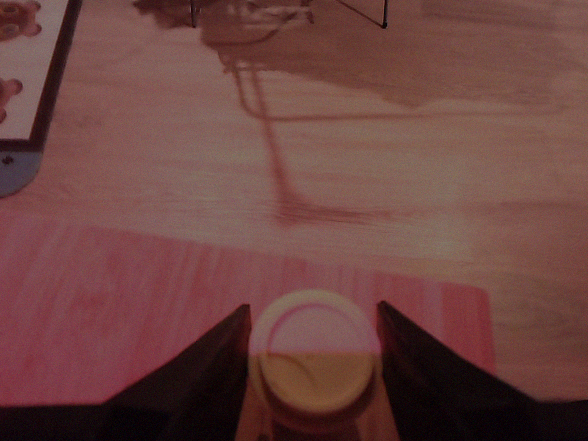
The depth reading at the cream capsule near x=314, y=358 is 0.12 meters.
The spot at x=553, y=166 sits 1.21 meters from the camera.
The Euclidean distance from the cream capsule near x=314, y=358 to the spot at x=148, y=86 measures 1.21 meters.
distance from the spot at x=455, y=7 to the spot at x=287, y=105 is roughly 0.77 meters
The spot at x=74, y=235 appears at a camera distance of 0.17 meters.
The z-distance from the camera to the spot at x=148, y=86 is 1.20 meters.
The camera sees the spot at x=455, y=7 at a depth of 1.54 meters.
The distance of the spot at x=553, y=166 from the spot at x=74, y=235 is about 1.31 meters.
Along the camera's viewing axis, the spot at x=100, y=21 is 1.30 meters out.
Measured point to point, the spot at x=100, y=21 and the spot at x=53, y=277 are 1.37 meters apart.
